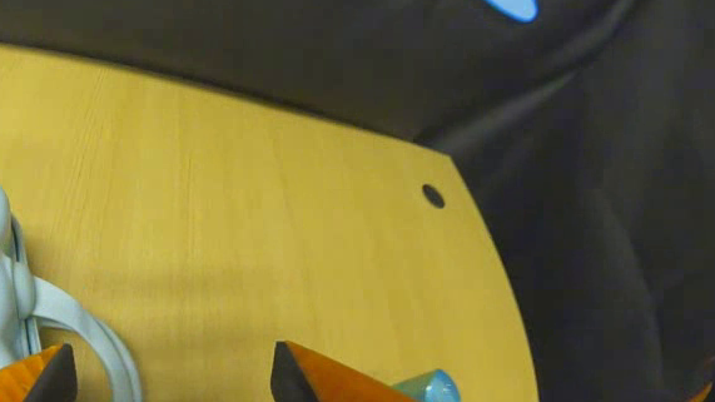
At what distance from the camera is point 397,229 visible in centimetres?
57.7

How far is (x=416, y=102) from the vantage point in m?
0.673

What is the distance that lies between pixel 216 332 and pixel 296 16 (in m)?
0.433

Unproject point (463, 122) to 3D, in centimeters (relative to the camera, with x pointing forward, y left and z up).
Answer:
(74.7, -21.5, 16.1)

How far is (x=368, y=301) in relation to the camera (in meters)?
0.458

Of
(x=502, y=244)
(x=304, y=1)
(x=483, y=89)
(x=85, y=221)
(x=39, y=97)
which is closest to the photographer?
(x=85, y=221)

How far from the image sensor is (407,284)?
517 mm

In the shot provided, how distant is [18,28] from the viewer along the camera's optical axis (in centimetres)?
33.3

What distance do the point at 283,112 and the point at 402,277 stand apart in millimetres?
326

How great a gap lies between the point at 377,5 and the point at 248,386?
528 millimetres

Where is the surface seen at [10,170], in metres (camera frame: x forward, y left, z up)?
(0.277, 0.327, 0.033)

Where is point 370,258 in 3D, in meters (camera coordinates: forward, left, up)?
(0.504, -0.018, -0.080)

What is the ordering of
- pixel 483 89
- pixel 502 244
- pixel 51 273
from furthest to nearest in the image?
pixel 502 244
pixel 483 89
pixel 51 273

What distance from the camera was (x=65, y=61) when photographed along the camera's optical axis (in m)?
0.401

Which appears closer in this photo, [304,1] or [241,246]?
[241,246]

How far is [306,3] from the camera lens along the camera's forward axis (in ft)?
1.503

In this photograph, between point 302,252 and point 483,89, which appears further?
point 483,89

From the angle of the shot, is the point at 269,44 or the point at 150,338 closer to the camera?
the point at 150,338

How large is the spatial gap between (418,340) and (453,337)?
74 millimetres

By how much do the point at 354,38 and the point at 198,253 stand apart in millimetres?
392

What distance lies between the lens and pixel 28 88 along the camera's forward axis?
0.343m

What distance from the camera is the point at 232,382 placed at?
0.990 ft

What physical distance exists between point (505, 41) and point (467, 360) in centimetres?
54.4
